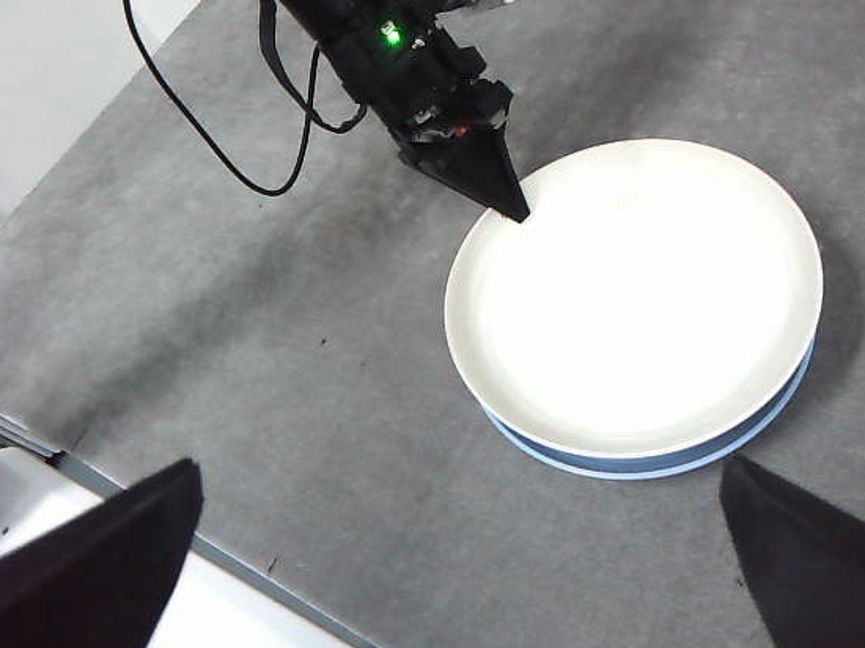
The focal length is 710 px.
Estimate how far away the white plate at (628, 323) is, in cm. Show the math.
Real span ≈ 21.0 cm
Edge pixels: (445, 298), (820, 298)
Apparent span = 820 - 445 = 375 px
Distance = focal length × real span / apparent span = 710 × 21.0 / 375 = 39.8 cm
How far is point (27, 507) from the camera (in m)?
0.528
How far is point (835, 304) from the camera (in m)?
0.397
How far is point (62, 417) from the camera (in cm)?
56.9
